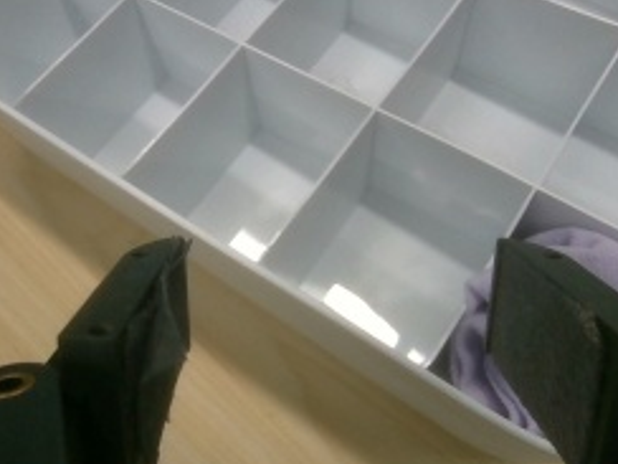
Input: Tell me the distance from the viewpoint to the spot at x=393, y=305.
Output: 22.5 cm.
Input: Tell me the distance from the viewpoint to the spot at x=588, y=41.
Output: 21.7 cm.
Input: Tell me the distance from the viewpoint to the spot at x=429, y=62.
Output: 22.6 cm.
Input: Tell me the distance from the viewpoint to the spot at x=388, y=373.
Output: 16.8 cm.
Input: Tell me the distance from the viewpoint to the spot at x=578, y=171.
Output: 24.3 cm.
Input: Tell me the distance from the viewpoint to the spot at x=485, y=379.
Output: 17.1 cm.
